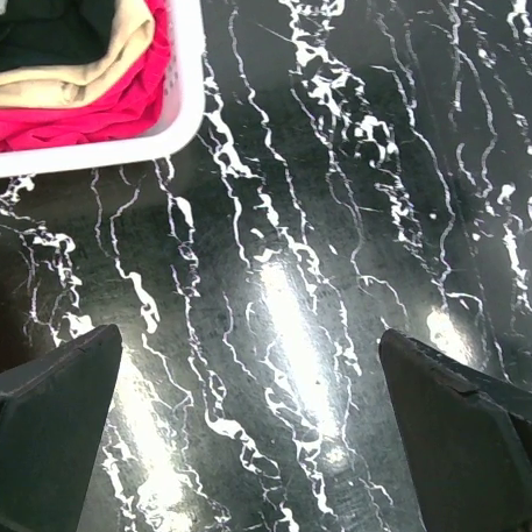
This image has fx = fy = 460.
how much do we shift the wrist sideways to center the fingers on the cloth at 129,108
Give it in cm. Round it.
Left: 8 centimeters.
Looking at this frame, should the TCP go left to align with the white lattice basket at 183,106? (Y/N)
Y.
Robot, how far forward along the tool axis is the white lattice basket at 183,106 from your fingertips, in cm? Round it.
18 centimeters.
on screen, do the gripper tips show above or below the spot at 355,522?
Above.
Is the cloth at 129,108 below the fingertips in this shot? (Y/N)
N.
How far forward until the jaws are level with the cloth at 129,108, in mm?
198 millimeters.
